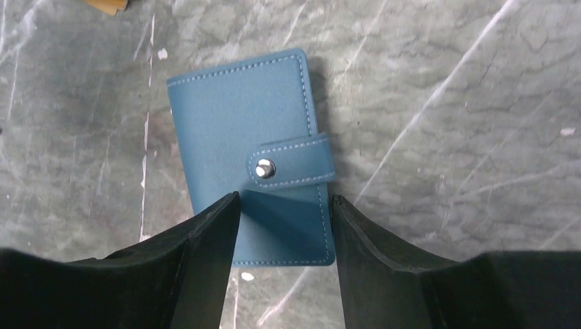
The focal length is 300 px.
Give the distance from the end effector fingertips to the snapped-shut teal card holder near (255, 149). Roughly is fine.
3 cm
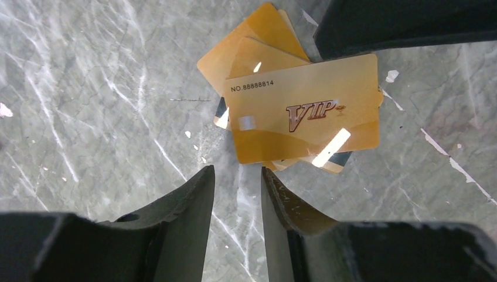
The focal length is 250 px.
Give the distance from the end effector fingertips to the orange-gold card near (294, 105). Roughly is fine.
5 cm
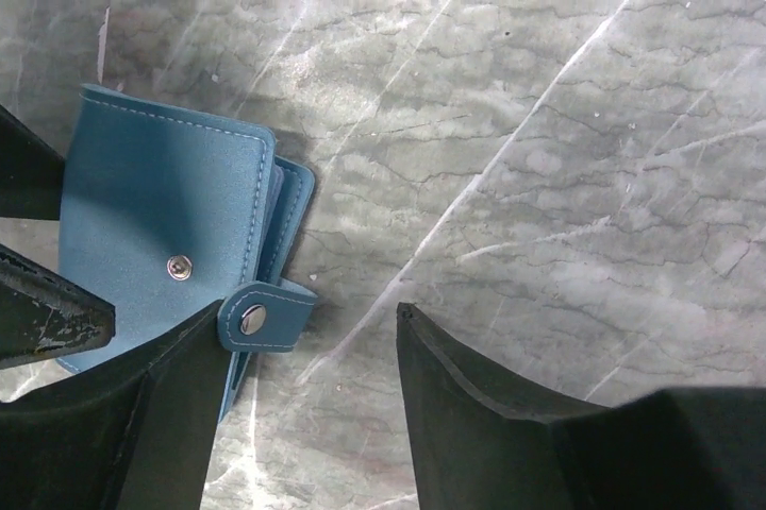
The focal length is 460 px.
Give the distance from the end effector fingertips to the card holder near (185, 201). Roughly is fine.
5 cm
